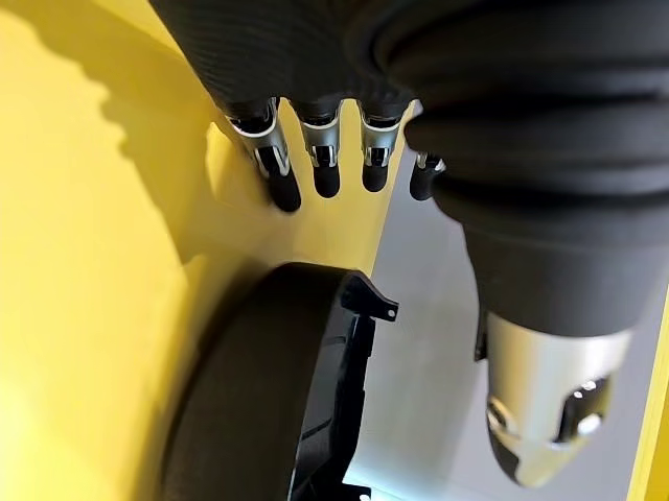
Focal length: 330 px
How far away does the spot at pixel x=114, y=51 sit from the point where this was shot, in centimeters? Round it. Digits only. 9
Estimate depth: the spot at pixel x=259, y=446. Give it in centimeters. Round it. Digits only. 13
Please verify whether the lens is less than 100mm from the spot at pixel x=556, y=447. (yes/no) Yes
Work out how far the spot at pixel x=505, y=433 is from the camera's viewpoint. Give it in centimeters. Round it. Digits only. 8
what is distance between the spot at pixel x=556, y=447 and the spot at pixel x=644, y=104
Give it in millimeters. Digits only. 68
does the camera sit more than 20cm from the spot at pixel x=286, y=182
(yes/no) No
